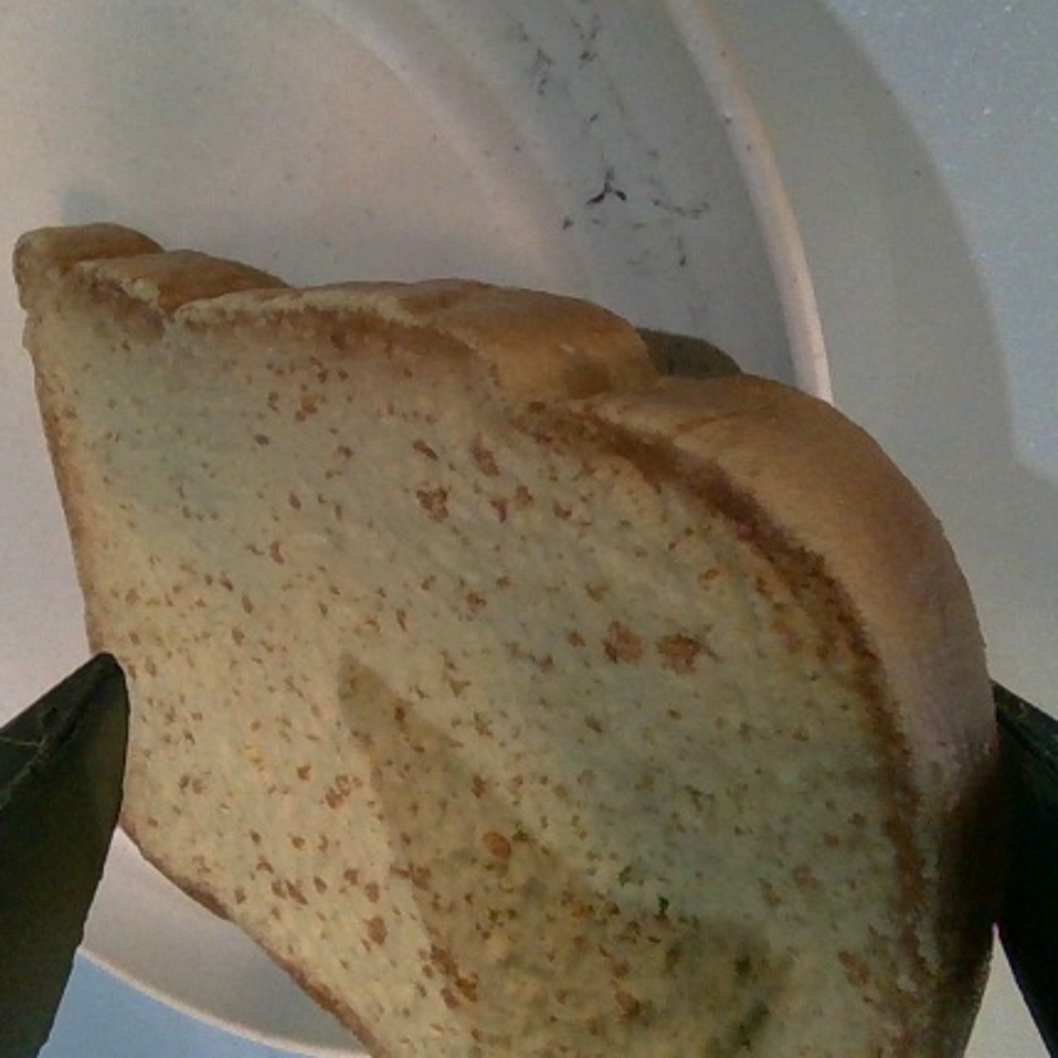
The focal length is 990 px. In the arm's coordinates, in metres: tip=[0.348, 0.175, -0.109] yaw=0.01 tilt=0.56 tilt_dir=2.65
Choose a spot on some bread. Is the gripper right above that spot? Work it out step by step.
Bread: at (499, 617)
Spot straight below the gripper: (530, 691)
Error right in the picture ≈ -0.004 m
Error up in the picture ≈ 0.007 m
Picture right, in the arm's axes = (cos(yaw), sin(yaw)) = (cos(0.01), sin(0.01)) = (1.000, 0.010)
Picture up, in the arm's axes = (-sin(yaw), cos(yaw)) = (-0.010, 1.000)
Move = error right * picture right + error up * picture up = -0.004 * (1.000, 0.010) + 0.007 * (-0.010, 1.000) = (-0.004, 0.007) m
Target = tip + move = (0.348, 0.175) + (-0.004, 0.007) = (0.344, 0.182) m
Distance to move = sqrt((-0.004)^2 + 0.007^2) = 0.008 m
Lined up (within 0.02 m)? 0.008 < 0.02, so yes
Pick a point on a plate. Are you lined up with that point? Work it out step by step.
Plate: at (279, 122)
Spot straight below the gripper: (530, 691)
Error right in the picture ≈ -0.058 m
Error up in the picture ≈ 0.060 m
Picture right, in the arm's axes = (cos(yaw), sin(yaw)) = (cos(0.01), sin(0.01)) = (1.000, 0.010)
Picture up, in the arm's axes = (-sin(yaw), cos(yaw)) = (-0.010, 1.000)
Move = error right * picture right + error up * picture up = -0.058 * (1.000, 0.010) + 0.060 * (-0.010, 1.000) = (-0.059, 0.059) m
Target = tip + move = (0.348, 0.175) + (-0.059, 0.059) = (0.289, 0.234) m
Distance to move = sqrt((-0.059)^2 + 0.059^2) = 0.083 m
Lined up (within 0.02 m)? 0.083 >= 0.02, so no
